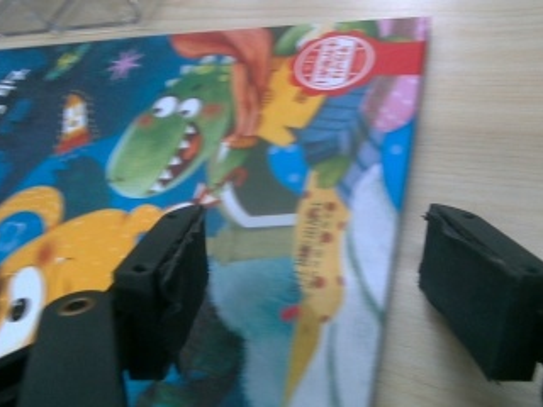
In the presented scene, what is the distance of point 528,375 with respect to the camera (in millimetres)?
68

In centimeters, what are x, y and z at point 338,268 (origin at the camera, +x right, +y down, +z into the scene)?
(2.2, 2.1, 12.0)

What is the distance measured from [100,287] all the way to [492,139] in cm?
15.6

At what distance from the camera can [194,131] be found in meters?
0.17

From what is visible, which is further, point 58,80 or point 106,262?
point 58,80

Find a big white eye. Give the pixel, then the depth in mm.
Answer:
(24, 280), 156 mm

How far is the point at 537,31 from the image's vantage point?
14.6 centimetres

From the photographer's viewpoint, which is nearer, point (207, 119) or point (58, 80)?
point (207, 119)

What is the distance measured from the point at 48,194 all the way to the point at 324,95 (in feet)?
0.45

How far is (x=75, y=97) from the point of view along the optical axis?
21.1 centimetres

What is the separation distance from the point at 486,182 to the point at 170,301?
108 mm

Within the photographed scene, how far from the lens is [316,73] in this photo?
0.17 m

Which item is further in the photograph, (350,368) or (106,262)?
(106,262)

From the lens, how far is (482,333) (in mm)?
72

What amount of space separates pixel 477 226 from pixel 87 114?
196 millimetres

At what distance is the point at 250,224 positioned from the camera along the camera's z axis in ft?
0.45

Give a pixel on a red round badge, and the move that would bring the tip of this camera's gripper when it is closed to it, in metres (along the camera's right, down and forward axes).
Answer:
(335, 60), offset (0.017, -0.074, 0.055)

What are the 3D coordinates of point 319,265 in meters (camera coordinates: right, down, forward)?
(0.016, 0.021, 0.122)

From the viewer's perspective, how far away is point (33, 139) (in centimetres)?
20.3
